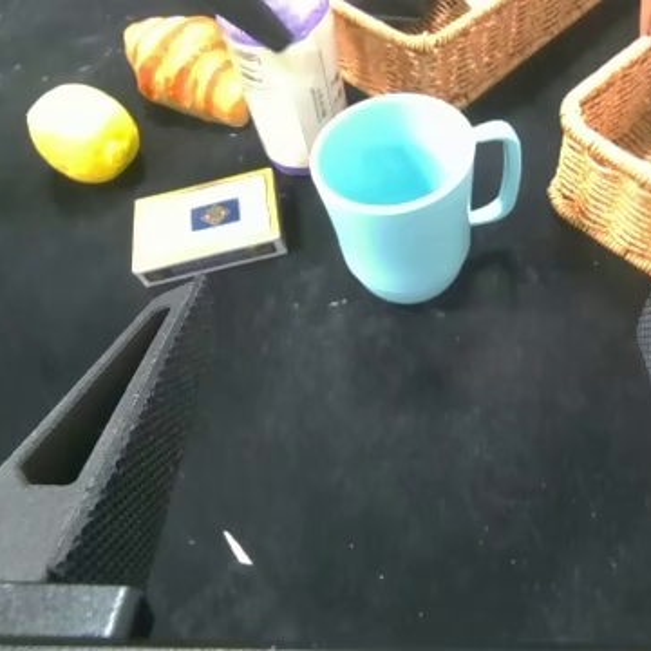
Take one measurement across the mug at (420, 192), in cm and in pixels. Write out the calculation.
Actual size ~ 9.4 cm
Endpoints: (332, 121), (471, 234)
Size in pixels = sqrt((471 - 332)**2 + (234 - 121)**2) = 179 px
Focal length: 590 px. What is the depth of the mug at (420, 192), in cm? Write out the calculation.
Depth = focal length * actual size / size in pixels = 590 * 9.4 / 179 = 31.0 cm
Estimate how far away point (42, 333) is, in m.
0.38
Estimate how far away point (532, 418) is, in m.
0.31
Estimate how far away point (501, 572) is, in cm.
27.5
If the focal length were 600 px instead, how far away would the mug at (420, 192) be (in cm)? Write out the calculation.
Depth = focal length * actual size / size in pixels = 600 * 9.4 / 179 = 31.5 cm
